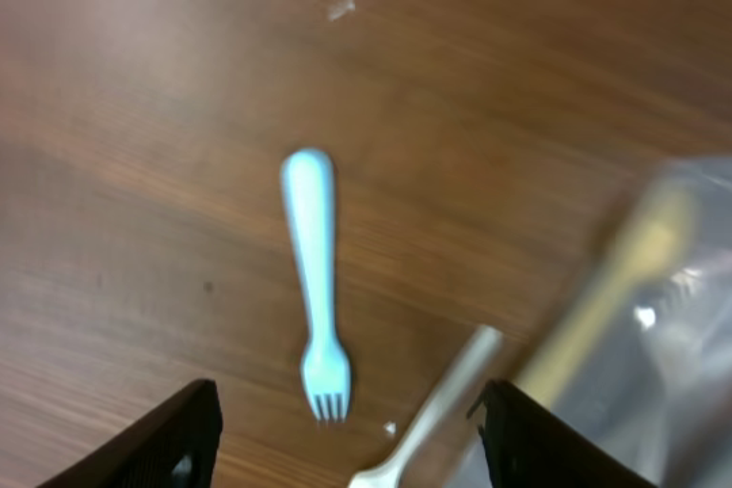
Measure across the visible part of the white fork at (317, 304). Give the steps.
Real size ≈ 15.9 cm
Opposite edges: (305, 149), (327, 421)
Size in pixels = √((327 - 305)² + (421 - 149)²) = 273 px
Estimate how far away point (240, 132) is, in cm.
22.8
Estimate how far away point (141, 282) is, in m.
0.244
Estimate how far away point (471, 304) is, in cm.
24.8
